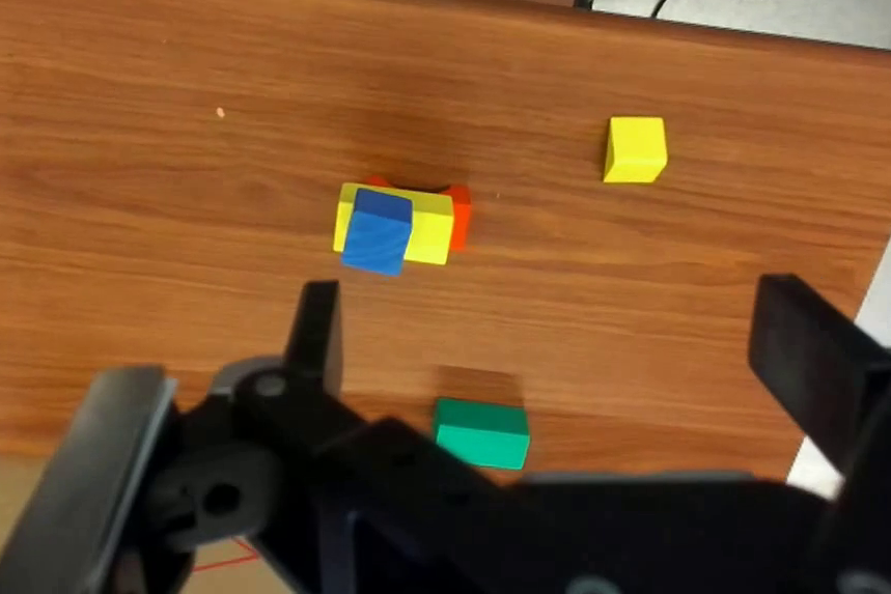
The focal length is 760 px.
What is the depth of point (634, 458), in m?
0.538
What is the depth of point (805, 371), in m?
0.140
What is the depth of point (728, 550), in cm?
8.5
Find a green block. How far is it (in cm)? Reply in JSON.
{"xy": [479, 429], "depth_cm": 49.5}
